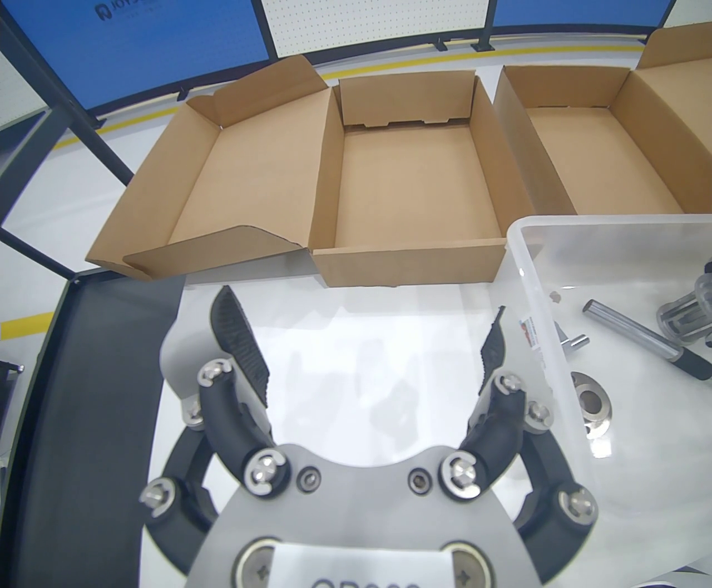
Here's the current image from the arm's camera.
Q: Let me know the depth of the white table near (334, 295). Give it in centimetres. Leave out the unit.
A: 30.0
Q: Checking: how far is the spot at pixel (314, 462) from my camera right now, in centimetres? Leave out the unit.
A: 6.4
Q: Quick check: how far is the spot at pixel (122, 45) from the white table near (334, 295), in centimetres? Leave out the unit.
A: 122.5
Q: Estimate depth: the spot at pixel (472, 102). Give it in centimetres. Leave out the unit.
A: 39.0
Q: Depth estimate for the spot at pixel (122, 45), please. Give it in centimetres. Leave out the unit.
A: 79.0
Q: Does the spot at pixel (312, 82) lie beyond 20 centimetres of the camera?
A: Yep
